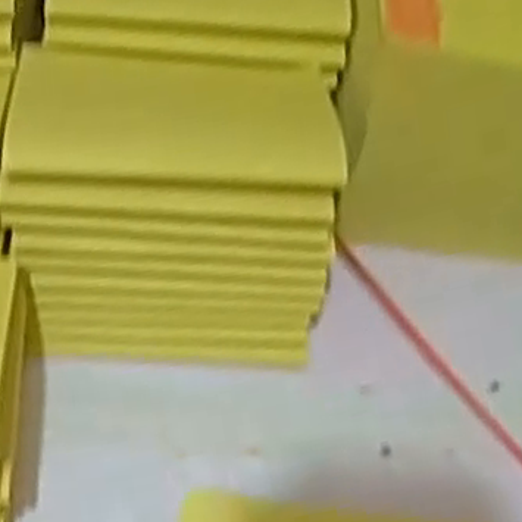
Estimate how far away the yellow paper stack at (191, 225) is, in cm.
54.4
